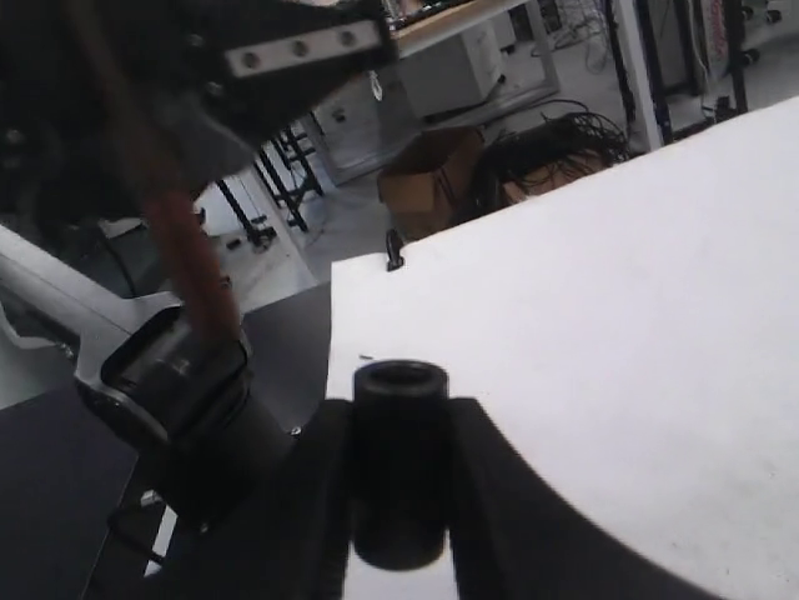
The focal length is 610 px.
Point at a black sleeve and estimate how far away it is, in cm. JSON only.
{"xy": [400, 501], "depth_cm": 10.5}
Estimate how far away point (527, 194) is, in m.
1.90
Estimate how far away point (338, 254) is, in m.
2.46
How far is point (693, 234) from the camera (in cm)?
54.1
